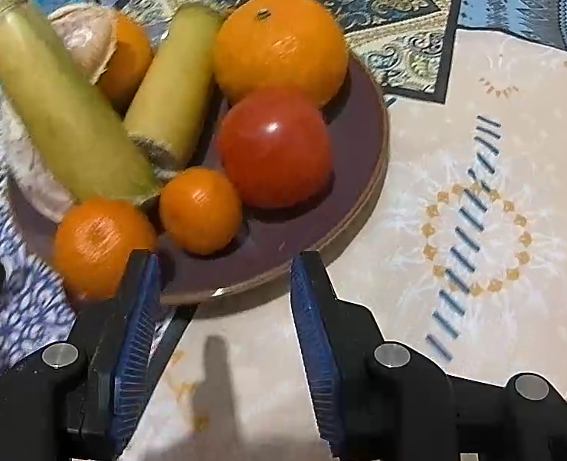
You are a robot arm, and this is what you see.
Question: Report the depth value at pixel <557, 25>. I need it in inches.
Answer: Around 11.3 inches.

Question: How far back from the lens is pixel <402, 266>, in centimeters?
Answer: The depth is 20.0 centimeters.

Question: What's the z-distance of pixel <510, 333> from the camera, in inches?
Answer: I'd say 7.2 inches.

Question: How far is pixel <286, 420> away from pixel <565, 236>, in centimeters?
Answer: It's about 14.9 centimeters.

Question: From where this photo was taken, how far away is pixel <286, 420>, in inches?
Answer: That's 6.9 inches.

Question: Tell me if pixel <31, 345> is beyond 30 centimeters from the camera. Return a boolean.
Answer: false

